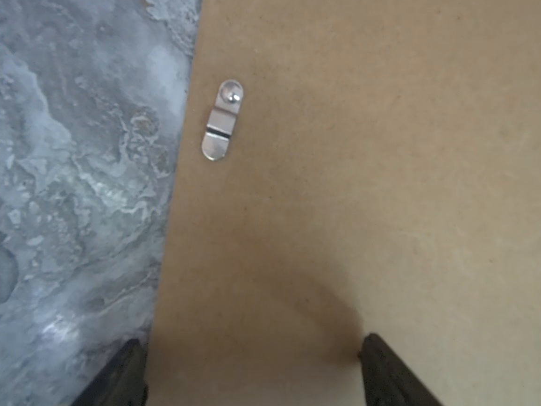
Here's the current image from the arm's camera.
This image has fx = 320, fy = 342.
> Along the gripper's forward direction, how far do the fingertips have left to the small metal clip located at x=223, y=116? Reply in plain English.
Moving straight along its axis, the tool tip reaches the level of the small metal clip located at x=223, y=116 after 3.6 centimeters.
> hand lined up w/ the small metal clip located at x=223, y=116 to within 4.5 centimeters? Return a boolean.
False
